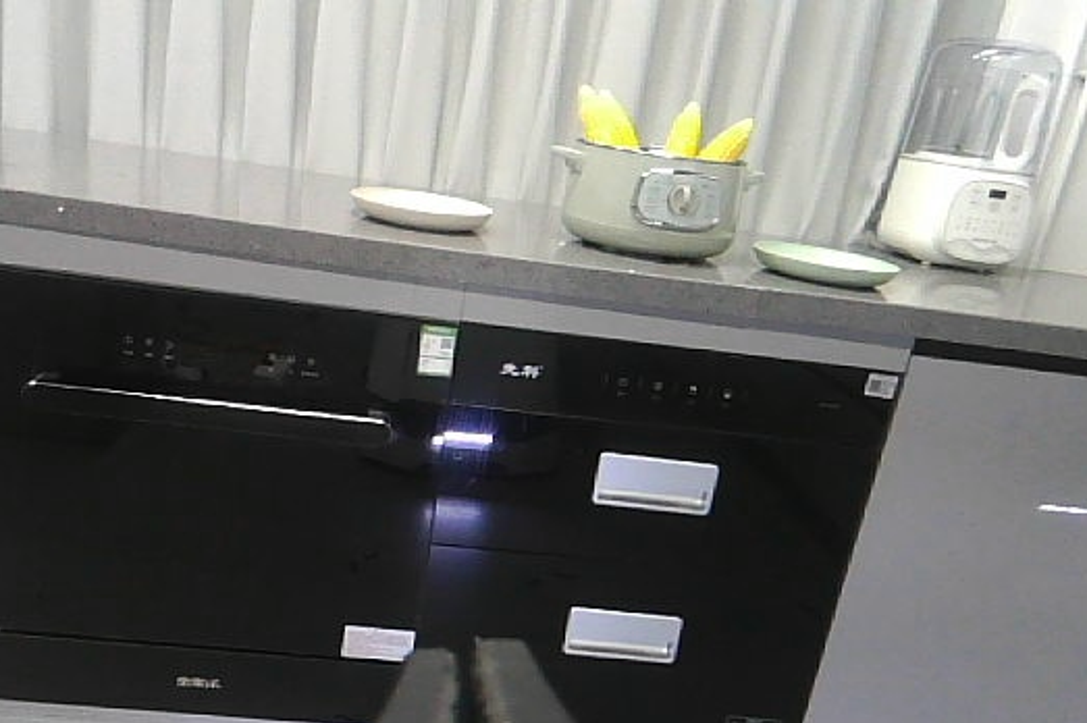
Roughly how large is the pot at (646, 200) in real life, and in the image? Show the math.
Real size: about 22.9 cm
Opposite edges: (567, 191), (736, 212)
Size in pixels = sqrt((736 - 567)^2 + (212 - 191)^2) = 170 px
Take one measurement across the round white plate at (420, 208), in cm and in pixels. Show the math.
Real size: about 17.6 cm
Opposite edges: (355, 198), (486, 220)
Size in pixels = sqrt((486 - 355)^2 + (220 - 198)^2) = 133 px
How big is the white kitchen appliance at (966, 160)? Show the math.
Real size: about 36.8 cm
Opposite edges: (947, 261), (990, 41)
Size in pixels = sqrt((990 - 947)^2 + (261 - 41)^2) = 224 px
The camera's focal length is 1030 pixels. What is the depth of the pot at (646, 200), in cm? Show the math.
Distance from the camera = focal length * real size / size in pixels = 1030 * 22.9 / 170 = 138.7 cm
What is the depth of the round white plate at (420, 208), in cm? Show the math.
Distance from the camera = focal length * real size / size in pixels = 1030 * 17.6 / 133 = 136.3 cm
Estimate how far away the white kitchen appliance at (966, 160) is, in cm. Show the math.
Distance from the camera = focal length * real size / size in pixels = 1030 * 36.8 / 224 = 169.2 cm
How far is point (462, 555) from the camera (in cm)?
142.0
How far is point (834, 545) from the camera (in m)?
1.452
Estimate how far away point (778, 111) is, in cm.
185.1
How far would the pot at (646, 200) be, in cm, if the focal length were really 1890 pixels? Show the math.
Distance from the camera = focal length * real size / size in pixels = 1890 * 22.9 / 170 = 254.6 cm
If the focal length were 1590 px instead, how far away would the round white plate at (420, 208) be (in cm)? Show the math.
Distance from the camera = focal length * real size / size in pixels = 1590 * 17.6 / 133 = 210.4 cm
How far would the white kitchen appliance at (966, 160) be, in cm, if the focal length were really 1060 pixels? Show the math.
Distance from the camera = focal length * real size / size in pixels = 1060 * 36.8 / 224 = 174.1 cm
